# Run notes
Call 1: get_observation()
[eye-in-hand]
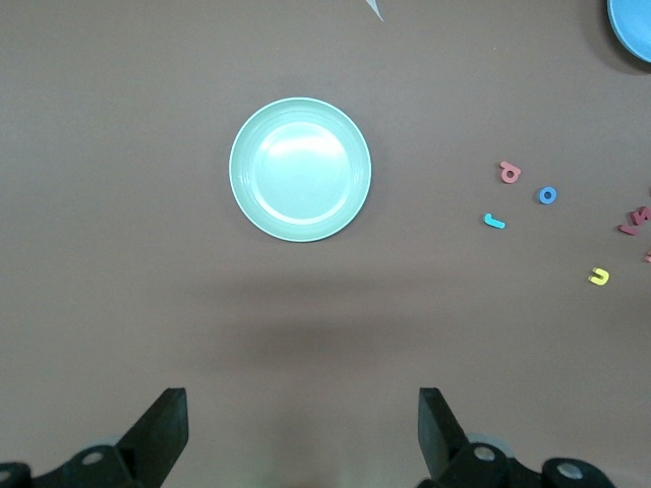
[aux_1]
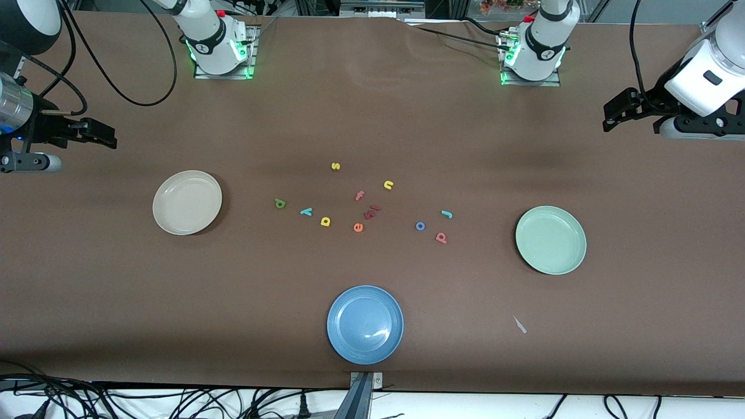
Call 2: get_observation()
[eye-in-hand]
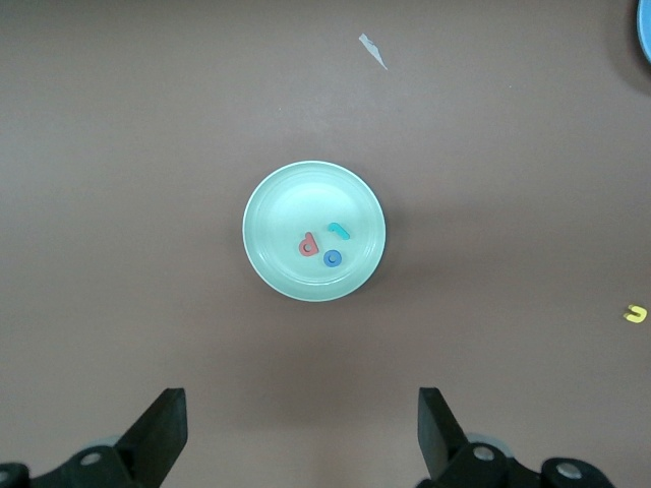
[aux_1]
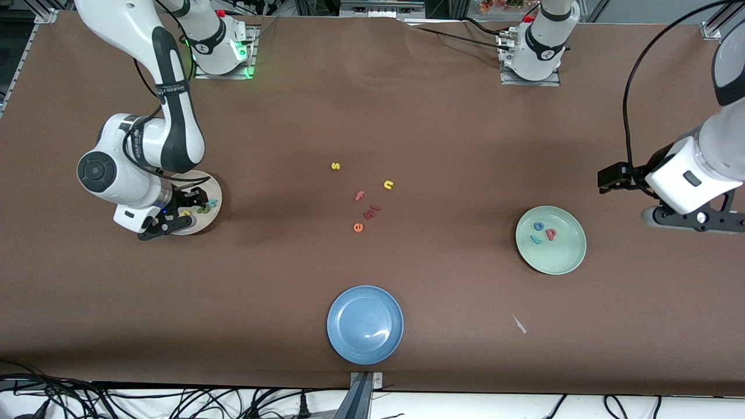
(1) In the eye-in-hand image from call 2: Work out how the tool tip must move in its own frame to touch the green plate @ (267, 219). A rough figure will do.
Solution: left: 8 cm, up: 7 cm, forward: 40 cm
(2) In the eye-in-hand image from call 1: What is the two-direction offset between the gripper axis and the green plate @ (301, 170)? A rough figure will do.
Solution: left: 3 cm, up: 14 cm
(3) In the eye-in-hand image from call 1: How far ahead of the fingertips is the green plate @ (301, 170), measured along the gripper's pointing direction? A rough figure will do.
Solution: about 41 cm
